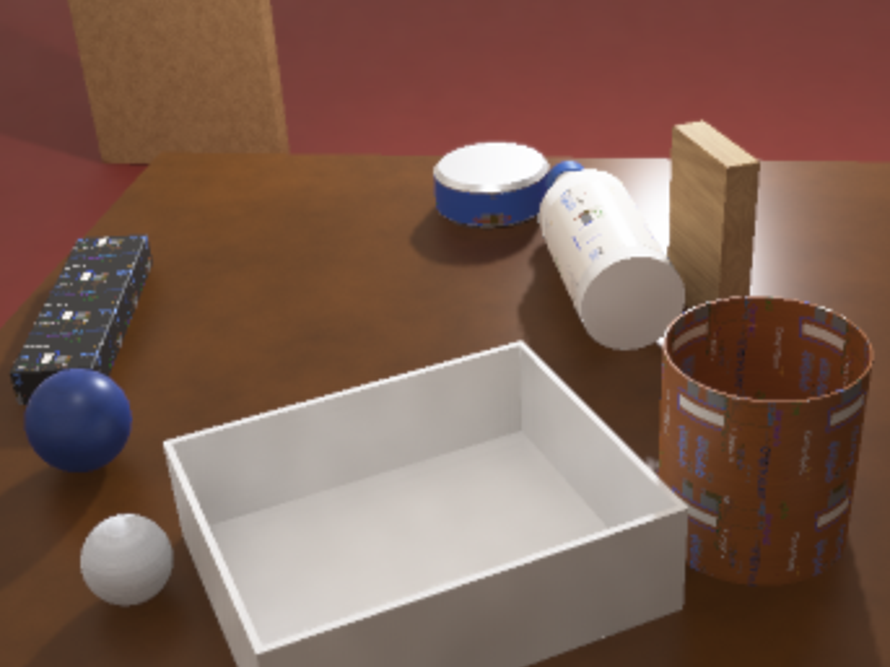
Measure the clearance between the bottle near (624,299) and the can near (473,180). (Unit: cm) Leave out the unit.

0.9

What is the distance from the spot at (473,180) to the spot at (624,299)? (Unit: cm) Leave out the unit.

20.5

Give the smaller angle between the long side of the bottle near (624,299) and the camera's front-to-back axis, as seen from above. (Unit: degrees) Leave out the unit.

6

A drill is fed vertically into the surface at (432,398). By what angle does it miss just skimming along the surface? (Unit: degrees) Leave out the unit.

0

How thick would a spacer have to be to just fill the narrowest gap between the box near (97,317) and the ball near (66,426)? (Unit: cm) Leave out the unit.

3.4

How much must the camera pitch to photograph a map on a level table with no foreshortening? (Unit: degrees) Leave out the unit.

59

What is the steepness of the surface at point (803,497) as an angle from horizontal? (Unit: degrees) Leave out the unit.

90

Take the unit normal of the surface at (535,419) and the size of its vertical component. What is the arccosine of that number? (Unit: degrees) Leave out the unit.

90

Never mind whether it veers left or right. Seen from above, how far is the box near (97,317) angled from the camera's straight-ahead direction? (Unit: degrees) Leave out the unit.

1

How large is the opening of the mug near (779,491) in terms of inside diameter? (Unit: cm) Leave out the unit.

9.0

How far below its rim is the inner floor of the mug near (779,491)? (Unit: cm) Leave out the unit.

10.0

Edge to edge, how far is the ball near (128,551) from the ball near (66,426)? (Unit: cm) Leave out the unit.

7.1

